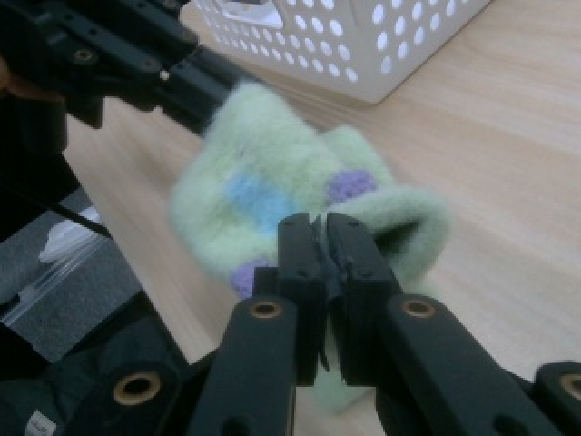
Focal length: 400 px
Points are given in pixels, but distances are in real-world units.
point-to-point distance the point at (500, 75)–the point at (345, 344) = 21.2 cm.
the point at (411, 129) depth value = 22.4 cm.
3D dist the point at (389, 317) to the point at (411, 129) = 17.7 cm.
closer: the point at (53, 237) or the point at (500, 75) = The point at (500, 75).
depth at the point at (345, 344) = 7.5 cm.
